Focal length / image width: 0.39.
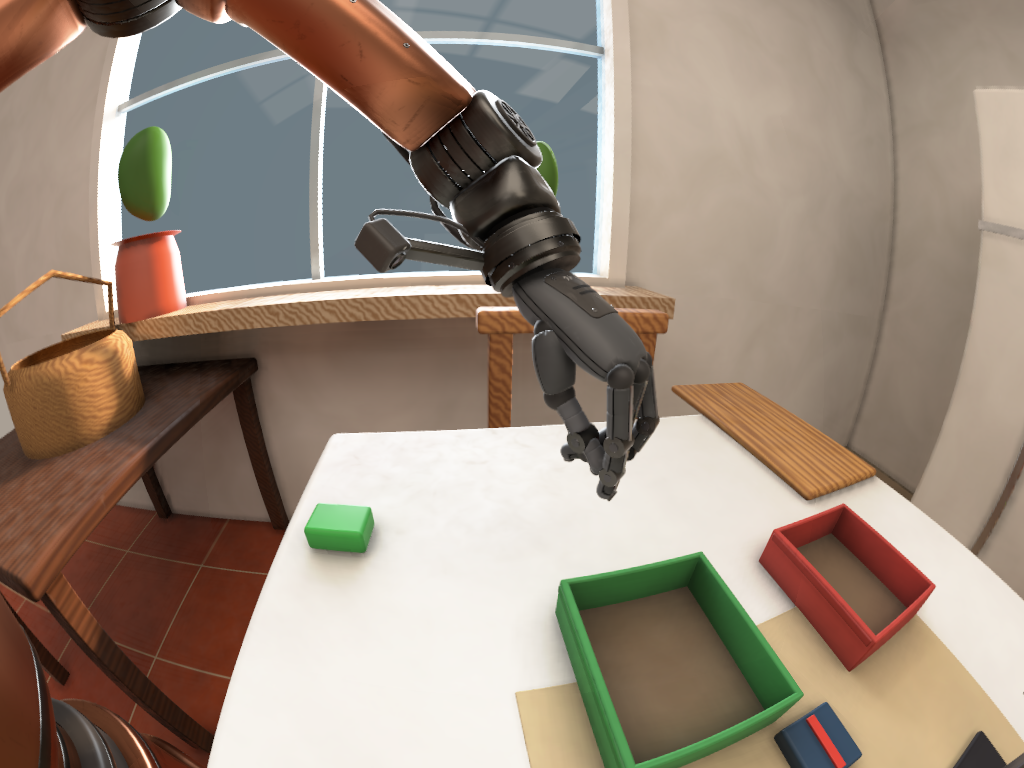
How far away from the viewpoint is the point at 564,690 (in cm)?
22.0

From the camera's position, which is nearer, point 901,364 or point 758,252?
point 758,252

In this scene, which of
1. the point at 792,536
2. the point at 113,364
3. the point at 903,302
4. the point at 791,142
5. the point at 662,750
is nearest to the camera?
the point at 662,750

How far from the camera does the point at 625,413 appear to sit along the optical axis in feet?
0.663

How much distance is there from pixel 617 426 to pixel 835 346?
2.077 meters

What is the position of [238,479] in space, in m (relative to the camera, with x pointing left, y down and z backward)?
(1.091, 0.381, -1.292)

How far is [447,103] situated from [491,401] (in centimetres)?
70.3

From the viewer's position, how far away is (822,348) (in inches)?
59.92

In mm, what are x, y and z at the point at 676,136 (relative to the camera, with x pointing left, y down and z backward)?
(-565, -850, -1098)

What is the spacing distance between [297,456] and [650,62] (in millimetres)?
1887

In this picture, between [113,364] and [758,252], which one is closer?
[113,364]

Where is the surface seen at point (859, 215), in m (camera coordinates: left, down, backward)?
(-1.718, -0.833, -1.301)

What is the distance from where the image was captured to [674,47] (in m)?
0.967

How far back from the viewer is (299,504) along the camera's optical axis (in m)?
0.406

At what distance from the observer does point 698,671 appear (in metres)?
0.219

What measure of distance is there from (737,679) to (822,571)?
0.175 metres

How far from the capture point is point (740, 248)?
1279 mm

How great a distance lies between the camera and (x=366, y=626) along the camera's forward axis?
265 mm

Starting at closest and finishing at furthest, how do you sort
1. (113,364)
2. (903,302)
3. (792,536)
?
(792,536) < (113,364) < (903,302)

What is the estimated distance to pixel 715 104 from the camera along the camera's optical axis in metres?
1.063

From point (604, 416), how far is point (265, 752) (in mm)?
1393

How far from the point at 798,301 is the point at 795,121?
2.632ft
